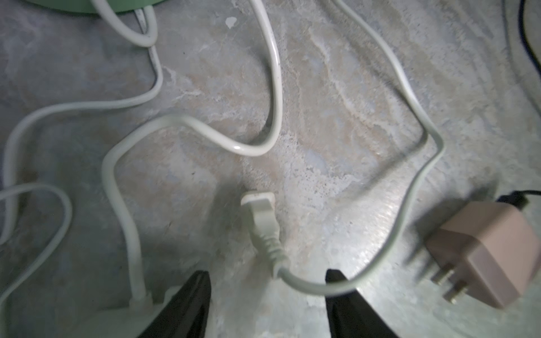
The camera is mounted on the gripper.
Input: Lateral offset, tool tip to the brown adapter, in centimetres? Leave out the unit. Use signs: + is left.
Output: -12.5
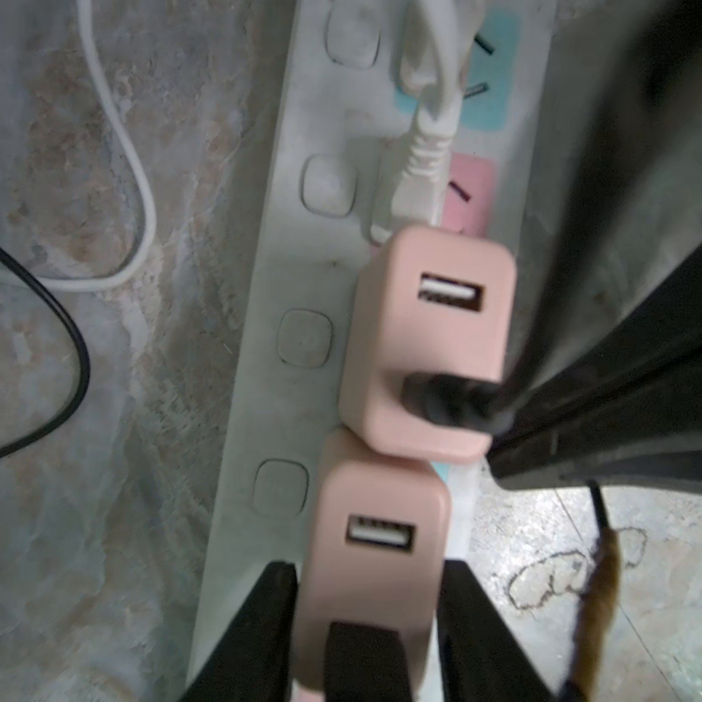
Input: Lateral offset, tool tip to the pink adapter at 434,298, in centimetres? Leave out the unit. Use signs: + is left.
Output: -1.2
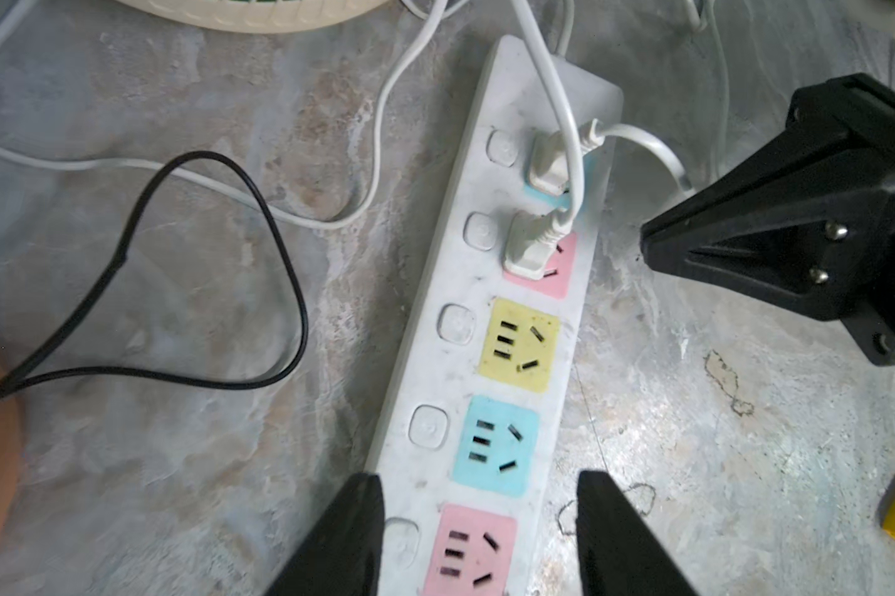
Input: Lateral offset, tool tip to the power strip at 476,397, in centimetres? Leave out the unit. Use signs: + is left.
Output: 0.2
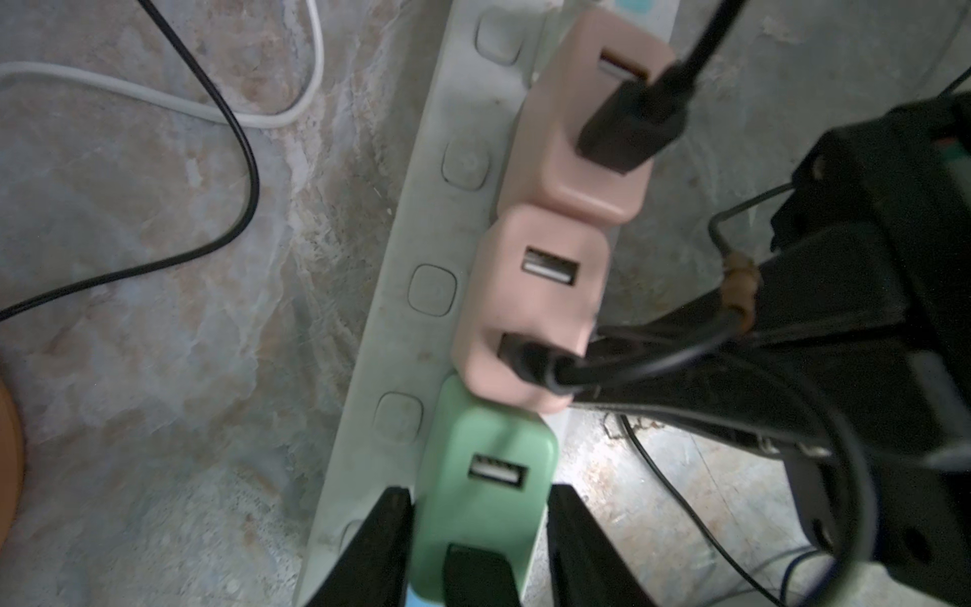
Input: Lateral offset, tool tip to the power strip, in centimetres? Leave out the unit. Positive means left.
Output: -0.4
